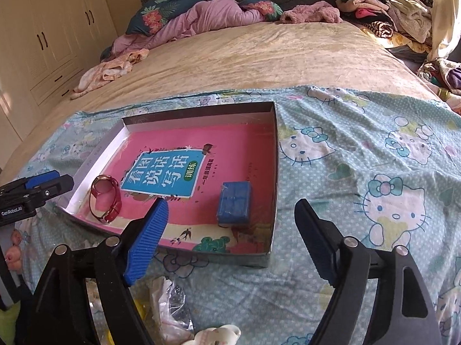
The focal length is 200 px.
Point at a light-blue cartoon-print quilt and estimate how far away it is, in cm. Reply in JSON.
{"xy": [394, 169], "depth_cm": 18.6}
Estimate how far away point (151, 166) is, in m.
0.279
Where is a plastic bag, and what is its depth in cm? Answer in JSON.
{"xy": [171, 314], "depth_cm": 12.1}
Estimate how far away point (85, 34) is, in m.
1.674
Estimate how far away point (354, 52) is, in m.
0.530
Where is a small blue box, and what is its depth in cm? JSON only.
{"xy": [235, 194], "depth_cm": 19.0}
